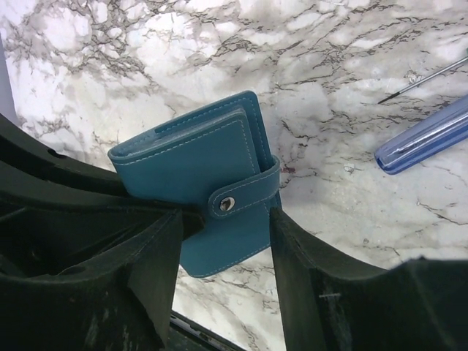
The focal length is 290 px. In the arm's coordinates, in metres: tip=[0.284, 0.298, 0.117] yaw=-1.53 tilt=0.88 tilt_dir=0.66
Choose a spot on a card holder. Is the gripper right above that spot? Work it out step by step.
Card holder: pixel (207, 159)
Where the gripper would land: (247, 205)
Error right in the picture: about -0.008 m
Error up in the picture: about 0.029 m
Picture right, in the arm's axes = (cos(yaw), sin(yaw)) = (cos(-1.53), sin(-1.53)) = (0.041, -0.999)
Picture up, in the arm's axes = (-sin(yaw), cos(yaw)) = (0.999, 0.041)
Move = error right * picture right + error up * picture up = -0.008 * (0.041, -0.999) + 0.029 * (0.999, 0.041) = (0.029, 0.009) m
New position = tip + move = (0.284, 0.298) + (0.029, 0.009) = (0.313, 0.307) m
Distance to move = sqrt(0.029^2 + 0.009^2) = 0.030 m
Lined up (within 0.02 m)? 0.030 >= 0.02, so no
